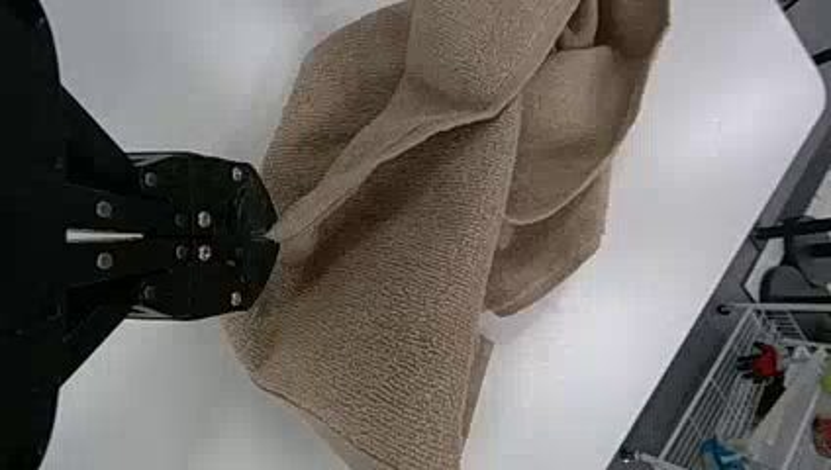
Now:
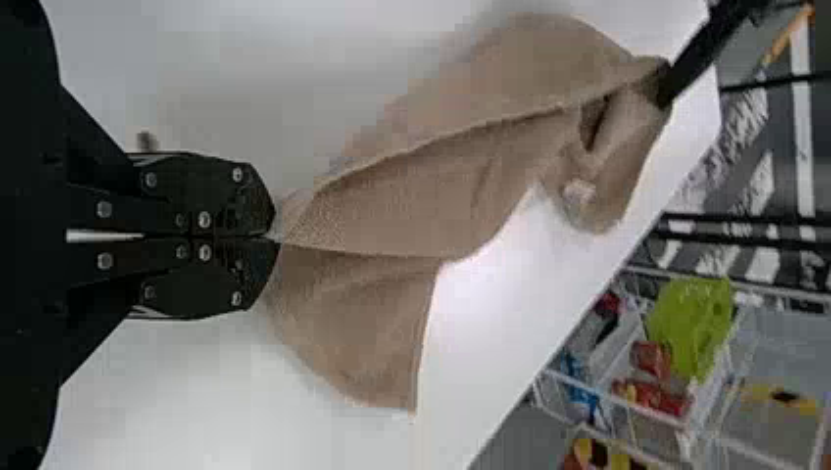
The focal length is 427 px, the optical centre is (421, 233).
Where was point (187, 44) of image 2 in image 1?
out of view
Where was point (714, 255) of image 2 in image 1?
out of view
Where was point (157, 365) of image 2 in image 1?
out of view
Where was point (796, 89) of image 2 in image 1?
out of view
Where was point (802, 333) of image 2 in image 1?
out of view
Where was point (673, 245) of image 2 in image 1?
out of view
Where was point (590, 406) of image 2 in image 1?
out of view
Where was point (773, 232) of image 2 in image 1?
out of view
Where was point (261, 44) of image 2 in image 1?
out of view
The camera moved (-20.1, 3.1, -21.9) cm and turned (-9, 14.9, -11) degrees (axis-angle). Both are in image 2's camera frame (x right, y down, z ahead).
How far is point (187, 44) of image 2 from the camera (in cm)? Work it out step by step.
Match in image 1: out of view, so can't triangulate
Estimated depth ≈ 25.3 cm
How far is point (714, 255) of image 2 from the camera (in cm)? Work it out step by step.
Match in image 1: out of view, so can't triangulate
Estimated depth ≈ 311.1 cm
